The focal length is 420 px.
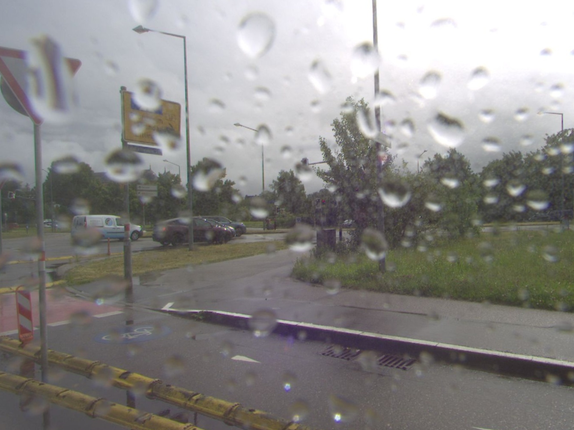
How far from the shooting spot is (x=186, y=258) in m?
16.8

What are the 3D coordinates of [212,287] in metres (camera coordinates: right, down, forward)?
(-1.62, 1.55, 9.50)

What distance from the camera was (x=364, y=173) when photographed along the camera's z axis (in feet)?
51.6

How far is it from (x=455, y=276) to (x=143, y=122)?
25.5 ft

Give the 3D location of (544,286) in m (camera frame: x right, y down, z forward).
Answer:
(4.24, 1.14, 6.49)

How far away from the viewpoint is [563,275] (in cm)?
771

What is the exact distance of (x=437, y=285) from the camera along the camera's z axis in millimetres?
7327

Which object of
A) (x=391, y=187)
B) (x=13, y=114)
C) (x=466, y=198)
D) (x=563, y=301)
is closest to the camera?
(x=13, y=114)

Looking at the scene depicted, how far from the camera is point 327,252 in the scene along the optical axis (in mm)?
13119

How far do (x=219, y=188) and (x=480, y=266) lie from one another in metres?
56.9

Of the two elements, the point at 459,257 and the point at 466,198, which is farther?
the point at 466,198

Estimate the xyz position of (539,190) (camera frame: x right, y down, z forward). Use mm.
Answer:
(39559, -3782, 62298)

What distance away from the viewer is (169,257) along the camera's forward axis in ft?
55.9

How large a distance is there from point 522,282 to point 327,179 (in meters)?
9.36

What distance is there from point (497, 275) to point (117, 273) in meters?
10.0

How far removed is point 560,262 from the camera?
10021 mm

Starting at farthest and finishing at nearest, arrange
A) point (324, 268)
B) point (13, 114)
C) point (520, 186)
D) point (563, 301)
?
1. point (520, 186)
2. point (324, 268)
3. point (563, 301)
4. point (13, 114)

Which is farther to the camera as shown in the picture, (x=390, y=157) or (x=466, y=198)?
(x=466, y=198)

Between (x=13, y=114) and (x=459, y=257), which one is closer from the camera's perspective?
(x=13, y=114)

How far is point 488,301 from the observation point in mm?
6418

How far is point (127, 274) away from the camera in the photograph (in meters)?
12.6

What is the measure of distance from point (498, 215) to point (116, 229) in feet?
193

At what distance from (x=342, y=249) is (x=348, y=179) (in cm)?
319
